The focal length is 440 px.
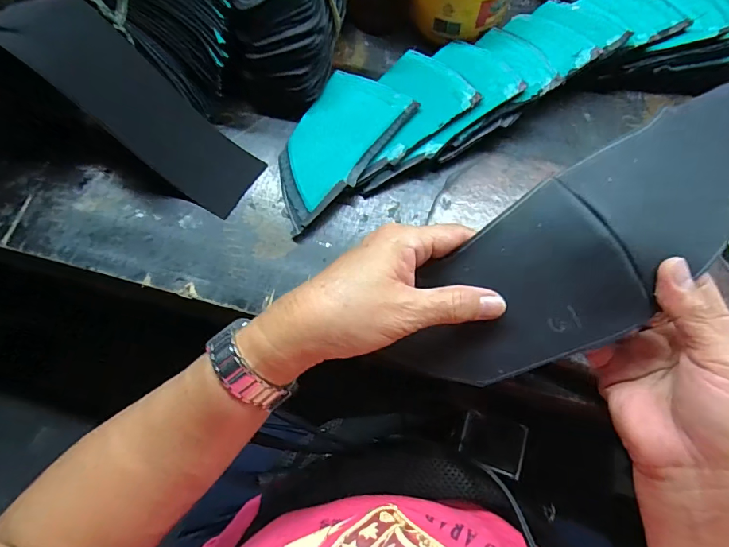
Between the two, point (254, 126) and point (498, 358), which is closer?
point (498, 358)

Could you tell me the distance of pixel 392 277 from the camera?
0.241m

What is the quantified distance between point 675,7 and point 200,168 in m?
0.461

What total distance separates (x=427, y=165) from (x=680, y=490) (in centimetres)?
29.9

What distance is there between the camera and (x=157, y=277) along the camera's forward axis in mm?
371

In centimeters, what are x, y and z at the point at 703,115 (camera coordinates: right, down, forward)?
(21.3, -9.9, 27.7)

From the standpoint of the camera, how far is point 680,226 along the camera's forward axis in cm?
25.1

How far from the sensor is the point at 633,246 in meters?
0.238

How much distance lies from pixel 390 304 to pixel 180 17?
0.312 meters

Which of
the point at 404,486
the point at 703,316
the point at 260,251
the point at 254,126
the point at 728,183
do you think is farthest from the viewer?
the point at 254,126

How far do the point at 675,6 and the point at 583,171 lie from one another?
11.73 inches

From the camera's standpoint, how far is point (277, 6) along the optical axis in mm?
368

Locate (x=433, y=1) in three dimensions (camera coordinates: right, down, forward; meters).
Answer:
(0.064, -0.248, 0.409)

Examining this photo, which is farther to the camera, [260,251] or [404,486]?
[260,251]

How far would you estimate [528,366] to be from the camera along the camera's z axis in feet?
0.853

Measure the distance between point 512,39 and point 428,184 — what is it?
16.0 centimetres

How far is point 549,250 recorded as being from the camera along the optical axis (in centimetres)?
24.9

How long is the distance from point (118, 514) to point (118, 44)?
34.2 cm

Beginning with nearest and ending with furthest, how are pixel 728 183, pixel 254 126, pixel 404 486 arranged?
pixel 728 183 < pixel 404 486 < pixel 254 126

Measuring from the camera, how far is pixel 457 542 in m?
0.268

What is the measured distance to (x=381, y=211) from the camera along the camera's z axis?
15.59 inches

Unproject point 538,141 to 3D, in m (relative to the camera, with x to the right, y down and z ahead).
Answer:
(0.162, -0.122, 0.412)

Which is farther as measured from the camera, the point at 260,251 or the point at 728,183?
the point at 260,251
